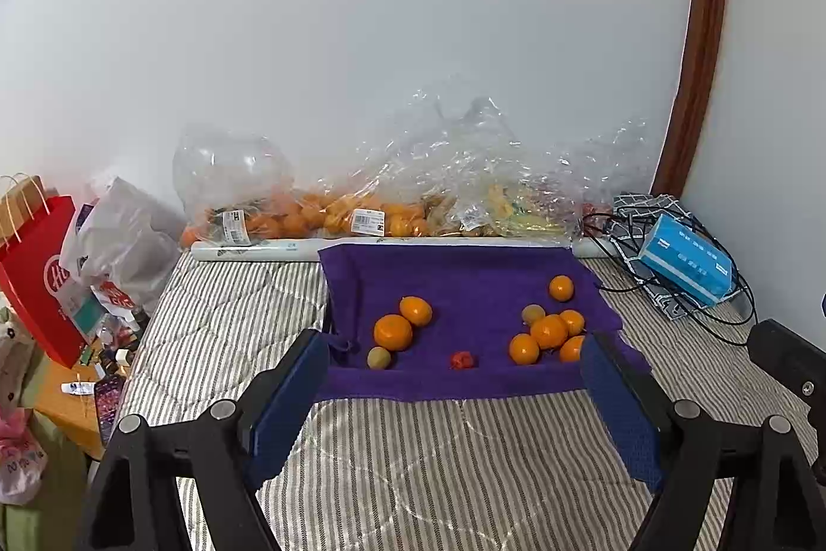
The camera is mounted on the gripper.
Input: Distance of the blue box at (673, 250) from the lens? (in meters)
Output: 0.477
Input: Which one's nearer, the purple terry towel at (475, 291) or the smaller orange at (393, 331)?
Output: smaller orange
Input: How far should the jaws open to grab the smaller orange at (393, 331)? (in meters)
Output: 0.041
